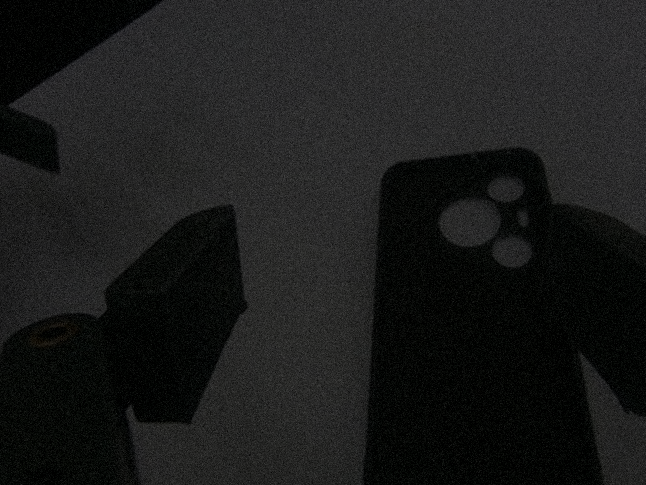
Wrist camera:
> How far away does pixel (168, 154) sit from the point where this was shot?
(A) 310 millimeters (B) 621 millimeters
A
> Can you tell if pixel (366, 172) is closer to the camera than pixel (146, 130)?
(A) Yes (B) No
A
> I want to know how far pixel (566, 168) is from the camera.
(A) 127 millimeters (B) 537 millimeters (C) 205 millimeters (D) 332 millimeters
C
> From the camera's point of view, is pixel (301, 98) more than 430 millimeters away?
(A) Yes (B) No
B
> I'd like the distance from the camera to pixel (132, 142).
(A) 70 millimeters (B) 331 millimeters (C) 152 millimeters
B
